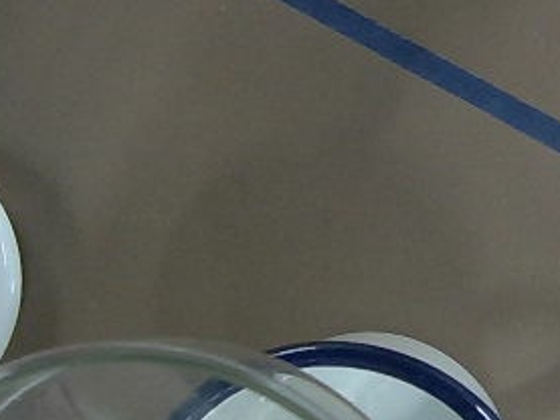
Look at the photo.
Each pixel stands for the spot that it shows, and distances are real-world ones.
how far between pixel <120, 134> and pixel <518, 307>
Approximately 0.159 m.
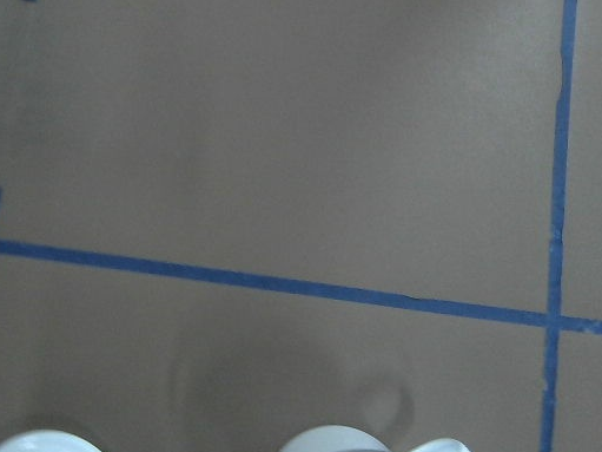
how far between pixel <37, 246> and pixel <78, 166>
Approximately 0.059 m.
